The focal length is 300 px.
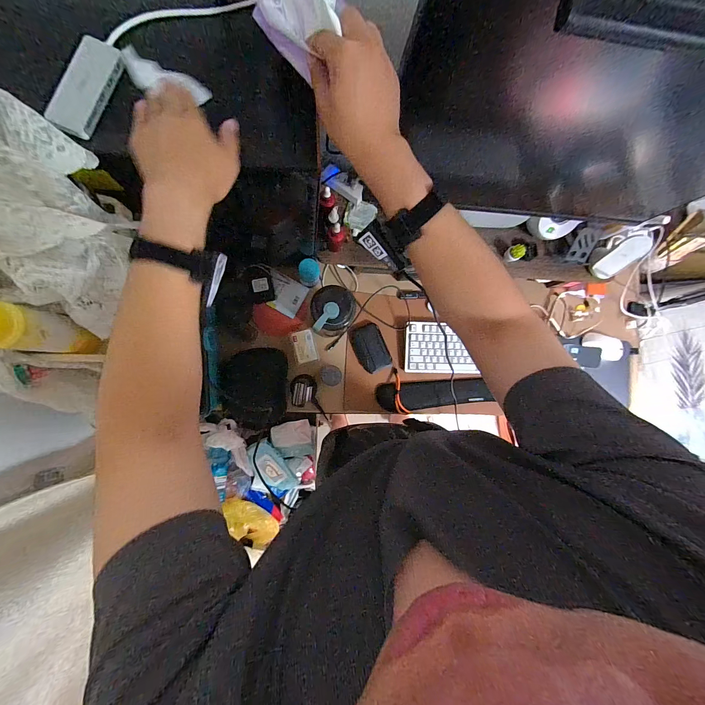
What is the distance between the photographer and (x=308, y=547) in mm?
291

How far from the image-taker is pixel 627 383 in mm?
847

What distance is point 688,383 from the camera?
970 millimetres

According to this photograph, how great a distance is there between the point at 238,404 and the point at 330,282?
451 millimetres

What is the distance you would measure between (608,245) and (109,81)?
1.025m

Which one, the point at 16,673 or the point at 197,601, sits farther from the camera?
the point at 16,673

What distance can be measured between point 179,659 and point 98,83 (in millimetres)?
560

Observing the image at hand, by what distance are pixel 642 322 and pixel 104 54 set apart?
4.130 feet

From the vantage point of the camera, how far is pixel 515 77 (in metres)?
0.777

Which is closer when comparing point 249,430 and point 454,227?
point 454,227

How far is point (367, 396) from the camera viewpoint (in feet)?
2.592

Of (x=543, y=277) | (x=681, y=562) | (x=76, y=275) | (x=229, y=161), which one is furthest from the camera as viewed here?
(x=543, y=277)

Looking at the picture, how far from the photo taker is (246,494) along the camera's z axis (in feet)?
2.924

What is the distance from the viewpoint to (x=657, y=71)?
2.519 feet

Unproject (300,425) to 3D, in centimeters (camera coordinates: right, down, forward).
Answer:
(-16.6, 23.0, 95.8)

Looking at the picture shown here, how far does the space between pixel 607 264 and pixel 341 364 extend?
2.305 feet

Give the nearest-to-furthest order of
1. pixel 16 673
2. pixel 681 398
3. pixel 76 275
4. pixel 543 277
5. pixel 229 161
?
pixel 76 275 < pixel 229 161 < pixel 16 673 < pixel 543 277 < pixel 681 398

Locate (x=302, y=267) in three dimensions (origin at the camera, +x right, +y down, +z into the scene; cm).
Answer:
(-11.7, -19.8, 70.6)

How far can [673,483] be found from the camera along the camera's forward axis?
0.653 feet

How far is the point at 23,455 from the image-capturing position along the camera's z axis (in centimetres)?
50.6

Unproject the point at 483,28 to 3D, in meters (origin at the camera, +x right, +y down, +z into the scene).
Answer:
(0.330, -0.817, 0.764)

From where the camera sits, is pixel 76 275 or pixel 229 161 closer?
pixel 76 275

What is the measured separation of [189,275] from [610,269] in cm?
92.9
